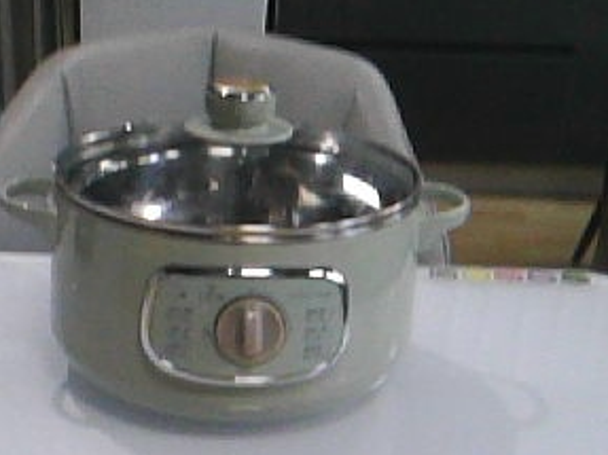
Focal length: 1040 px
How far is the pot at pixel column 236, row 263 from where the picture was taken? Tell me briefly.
The pot at pixel column 236, row 263 has a depth from the camera of 0.58 m.

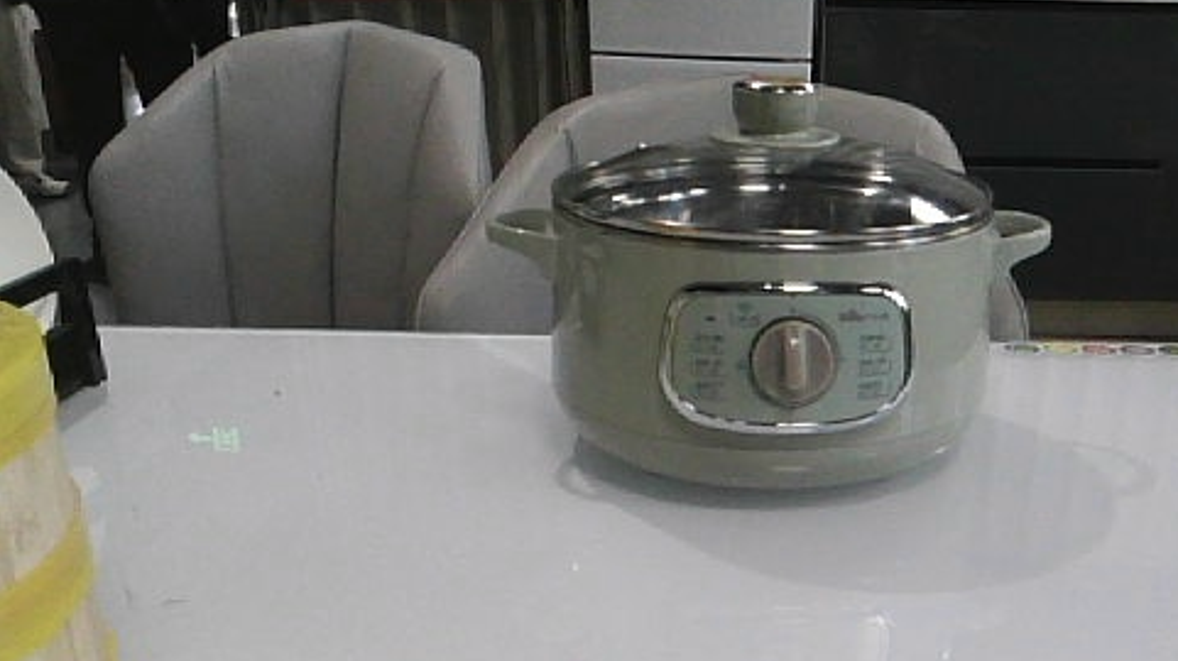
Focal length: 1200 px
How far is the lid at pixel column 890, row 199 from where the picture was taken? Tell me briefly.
The lid at pixel column 890, row 199 has a depth from the camera of 0.62 m.

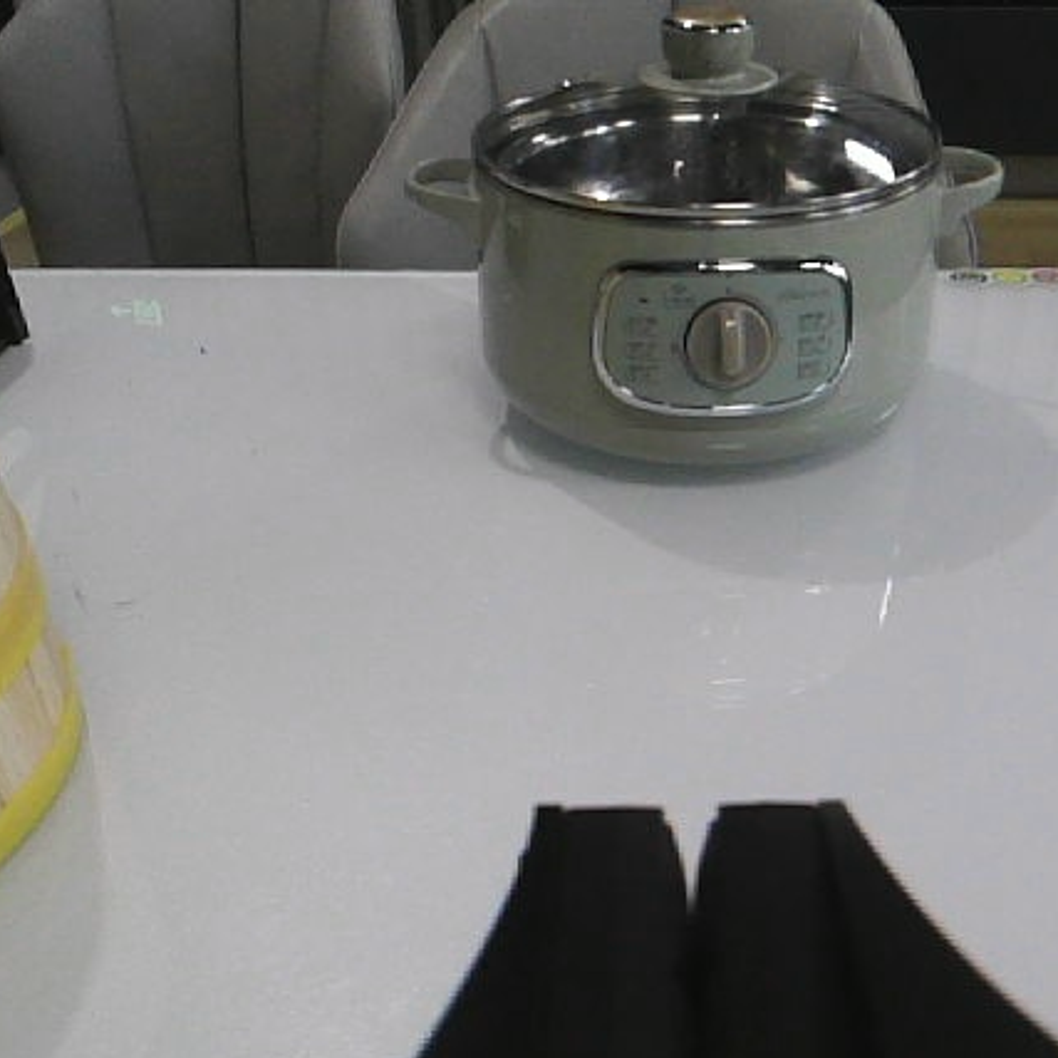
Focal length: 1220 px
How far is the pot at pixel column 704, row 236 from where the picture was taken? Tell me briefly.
The pot at pixel column 704, row 236 has a depth from the camera of 0.54 m.

